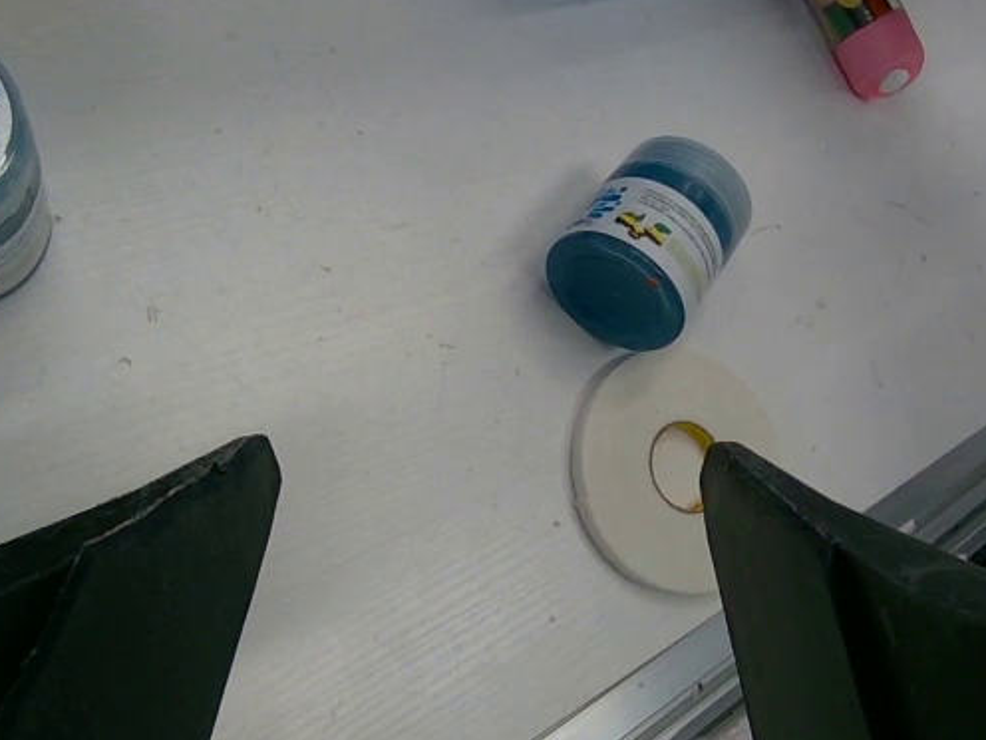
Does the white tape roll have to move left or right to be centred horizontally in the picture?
left
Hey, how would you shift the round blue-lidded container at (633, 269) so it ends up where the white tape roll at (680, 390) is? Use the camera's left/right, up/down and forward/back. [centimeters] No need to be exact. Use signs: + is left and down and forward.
(-3, 5, 6)
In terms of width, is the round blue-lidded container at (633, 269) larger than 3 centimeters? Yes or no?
yes
